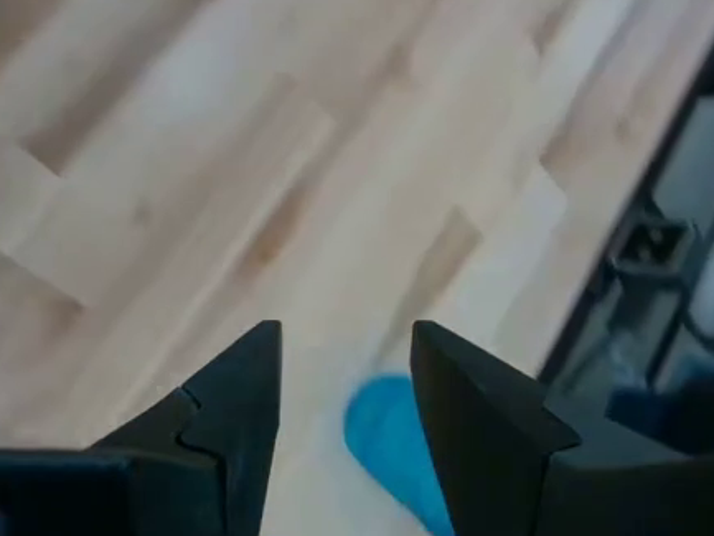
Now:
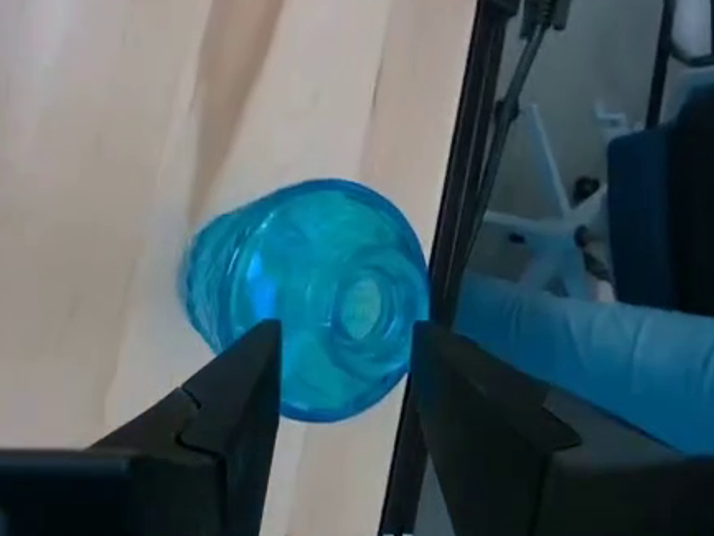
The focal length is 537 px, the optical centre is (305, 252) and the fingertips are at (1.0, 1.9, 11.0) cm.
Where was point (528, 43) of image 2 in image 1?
[610, 334]
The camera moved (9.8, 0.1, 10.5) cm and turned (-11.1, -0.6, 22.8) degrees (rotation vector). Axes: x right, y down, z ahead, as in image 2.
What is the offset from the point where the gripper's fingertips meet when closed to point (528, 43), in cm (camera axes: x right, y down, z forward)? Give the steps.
Same point in image 1: (610, 334)
Lens distortion: small
Corrected for the turn = (610, 334) rotated by (11.1, 0.6, -22.8) degrees = (608, 105)
Shift in x = 608 - 528 = 80 px
Pixels from centre = 608 - 305 = 303 px
Depth = (focal length * move right - pixels from centre * move ahead) / shift = (537 * 9.8 - 303 * 10.5) / 80 = (5262.6 - 3181.5) / 80 = 2081.1 / 80 = 26.0 cm
Right of the camera = (x - centre x) * depth / focal length = (528 - 305) * 26.0 / 537 = 10.8 cm
Down from the camera = (y - centre y) * depth / focal length = (43 - 252) * 26.0 / 537 = -10.1 cm
Offset = (right, down, depth) - fingertips = (10.8, -10.1, 26.0) - (1.0, 1.9, 11.0) = (9.8, -12.0, 15.0) cm
Would the fingertips close on that exact spot? no
